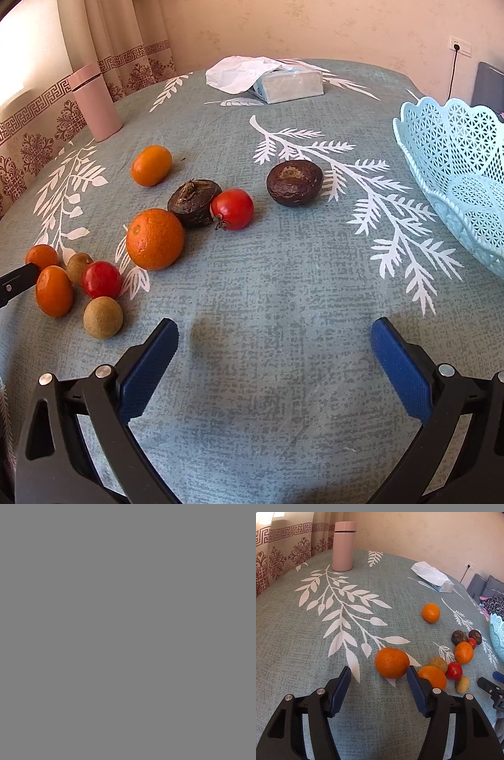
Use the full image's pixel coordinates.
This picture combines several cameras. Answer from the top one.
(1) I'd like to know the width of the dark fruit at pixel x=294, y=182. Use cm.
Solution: 3.8 centimeters
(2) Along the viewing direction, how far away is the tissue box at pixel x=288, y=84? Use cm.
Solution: 26.6 centimeters
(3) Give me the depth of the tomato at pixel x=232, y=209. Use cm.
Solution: 14.5 centimeters
